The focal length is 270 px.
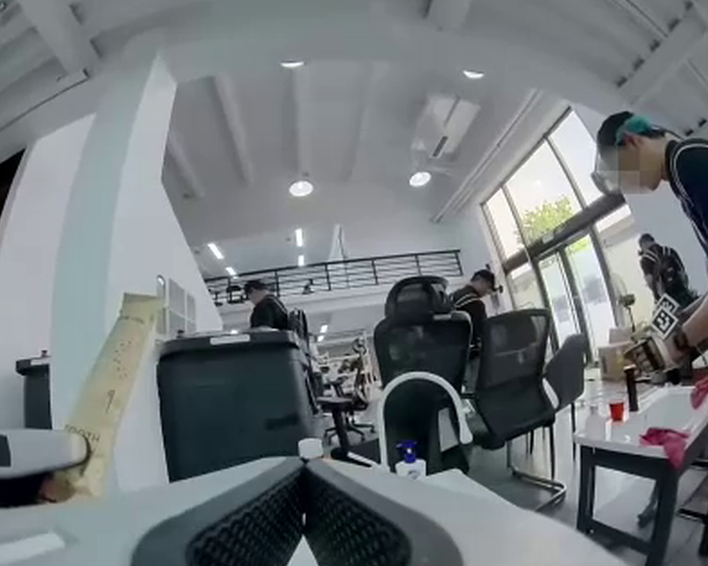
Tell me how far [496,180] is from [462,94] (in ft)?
6.352

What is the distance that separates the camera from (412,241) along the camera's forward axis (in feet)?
21.923

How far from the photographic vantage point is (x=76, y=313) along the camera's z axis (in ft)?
1.544

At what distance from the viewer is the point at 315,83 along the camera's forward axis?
3.948 m

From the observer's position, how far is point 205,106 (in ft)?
12.865

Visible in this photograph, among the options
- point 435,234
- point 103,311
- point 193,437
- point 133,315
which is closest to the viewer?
point 133,315

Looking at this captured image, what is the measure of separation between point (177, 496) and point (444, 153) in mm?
6383

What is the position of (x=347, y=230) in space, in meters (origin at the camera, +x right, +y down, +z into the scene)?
(-0.134, -1.220, 6.399)

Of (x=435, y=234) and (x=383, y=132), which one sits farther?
(x=435, y=234)

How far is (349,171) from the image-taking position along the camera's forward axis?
5906 millimetres

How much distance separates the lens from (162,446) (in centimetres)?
59.3

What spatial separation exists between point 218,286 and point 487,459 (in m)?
5.990

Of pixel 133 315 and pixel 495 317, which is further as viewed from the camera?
pixel 495 317

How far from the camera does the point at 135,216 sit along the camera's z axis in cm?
68.4

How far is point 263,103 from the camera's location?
4.157 meters

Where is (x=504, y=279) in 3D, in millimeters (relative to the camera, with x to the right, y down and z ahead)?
(3280, -146, 5759)

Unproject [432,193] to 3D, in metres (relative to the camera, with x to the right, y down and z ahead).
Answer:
(1.929, -2.213, 6.674)

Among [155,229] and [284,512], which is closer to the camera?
[284,512]

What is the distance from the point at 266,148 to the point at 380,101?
7.449ft

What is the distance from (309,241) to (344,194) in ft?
4.446

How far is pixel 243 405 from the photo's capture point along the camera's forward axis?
77.2cm

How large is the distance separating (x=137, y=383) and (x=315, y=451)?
0.518m

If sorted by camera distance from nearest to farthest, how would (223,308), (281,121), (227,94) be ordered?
(227,94) < (281,121) < (223,308)
